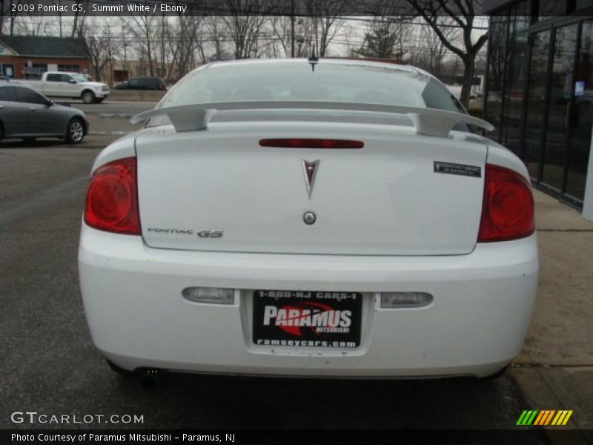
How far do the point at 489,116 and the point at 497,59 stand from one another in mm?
1201

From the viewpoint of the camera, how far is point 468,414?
9.32 ft

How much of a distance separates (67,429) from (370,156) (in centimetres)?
178

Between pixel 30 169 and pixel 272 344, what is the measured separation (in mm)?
9727

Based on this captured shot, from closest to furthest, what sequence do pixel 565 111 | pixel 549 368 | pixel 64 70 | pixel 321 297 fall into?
pixel 321 297
pixel 549 368
pixel 565 111
pixel 64 70

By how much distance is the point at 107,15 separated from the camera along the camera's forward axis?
46.6m

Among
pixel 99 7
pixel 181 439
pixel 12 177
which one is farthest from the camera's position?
pixel 99 7

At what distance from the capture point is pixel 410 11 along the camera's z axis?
19750 mm

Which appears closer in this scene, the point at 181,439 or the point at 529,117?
the point at 181,439

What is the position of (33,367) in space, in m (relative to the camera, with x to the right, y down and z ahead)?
(-1.40, 0.77, 3.16)

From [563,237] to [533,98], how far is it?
431 cm

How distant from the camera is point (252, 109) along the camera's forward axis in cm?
256

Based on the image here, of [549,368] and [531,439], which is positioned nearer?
[531,439]

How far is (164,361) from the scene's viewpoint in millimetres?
2258

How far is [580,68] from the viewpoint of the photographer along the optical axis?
766cm

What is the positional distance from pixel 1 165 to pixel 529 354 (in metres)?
10.3

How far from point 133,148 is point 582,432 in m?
2.27

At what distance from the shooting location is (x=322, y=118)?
2.40m

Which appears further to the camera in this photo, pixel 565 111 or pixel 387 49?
pixel 387 49

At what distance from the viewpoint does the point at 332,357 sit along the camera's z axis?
2201 millimetres

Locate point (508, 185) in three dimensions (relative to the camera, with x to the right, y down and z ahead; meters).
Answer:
(0.83, -0.15, 2.32)

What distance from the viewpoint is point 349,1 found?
23406 mm

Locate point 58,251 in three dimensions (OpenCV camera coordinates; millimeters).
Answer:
(-2174, 260, 5398)
